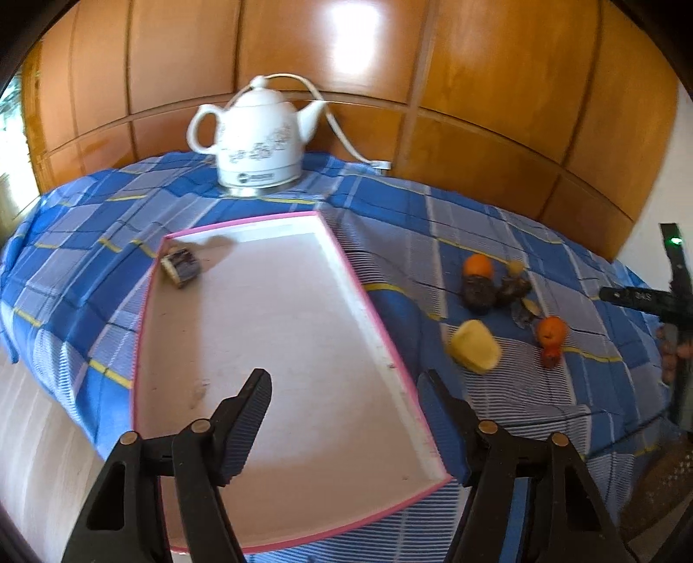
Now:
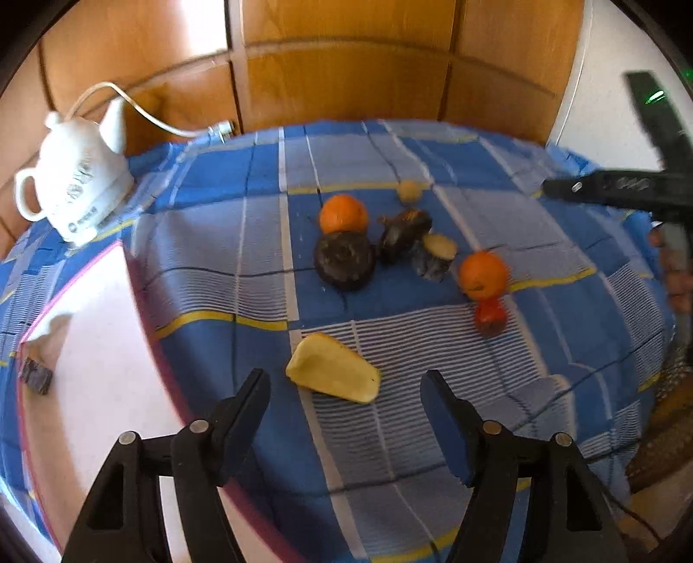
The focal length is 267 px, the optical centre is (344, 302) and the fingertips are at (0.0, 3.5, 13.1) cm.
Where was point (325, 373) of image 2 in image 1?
[472, 345]
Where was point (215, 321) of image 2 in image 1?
[404, 296]
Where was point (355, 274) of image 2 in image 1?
[486, 304]
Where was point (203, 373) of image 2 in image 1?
[396, 323]
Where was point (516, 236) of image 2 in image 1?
[574, 321]
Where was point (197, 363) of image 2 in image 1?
[391, 315]
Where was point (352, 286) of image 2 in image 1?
[479, 312]
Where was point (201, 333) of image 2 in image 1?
[395, 299]
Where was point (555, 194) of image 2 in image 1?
[605, 297]
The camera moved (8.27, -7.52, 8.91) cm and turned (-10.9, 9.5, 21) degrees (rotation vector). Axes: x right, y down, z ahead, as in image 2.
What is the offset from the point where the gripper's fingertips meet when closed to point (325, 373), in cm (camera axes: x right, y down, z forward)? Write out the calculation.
Same point in image 1: (472, 345)
Lens distortion: small
Corrected for the turn = (472, 345) rotated by (10.9, -9.5, -21) degrees = (420, 256)
Disparity in y = 256 - 373 = -117 px
Pixels from centre = 256 - 302 = -46 px
Depth = (focal length · move down - pixels from centre · move ahead) / disparity = (267 · (-7.52) - (-46) · 8.91) / (-117) = (-2007.84 - (-409.86)) / (-117) = -1597.98 / (-117) = 13.7 cm
Right of the camera ≈ -1.0 cm
Down from the camera ≈ 3.8 cm
From the fingertips = (right, down, depth) - fingertips = (-1.0, 3.8, 13.7) - (0.0, 3.5, 13.1) = (-1.0, 0.3, 0.6) cm
Between the fingers? maybe
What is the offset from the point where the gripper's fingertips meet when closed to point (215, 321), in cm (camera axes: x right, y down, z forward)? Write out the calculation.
Same point in image 1: (404, 296)
Lens distortion: too large to triangulate
Estimated depth ≈ 15.2 cm
Right of the camera ≈ -8.0 cm
Down from the camera ≈ 1.2 cm
From the fingertips = (right, down, depth) - fingertips = (-8.0, 1.2, 15.2) - (0.0, 3.5, 13.1) = (-8.0, -2.3, 2.1) cm
Between the fingers? no
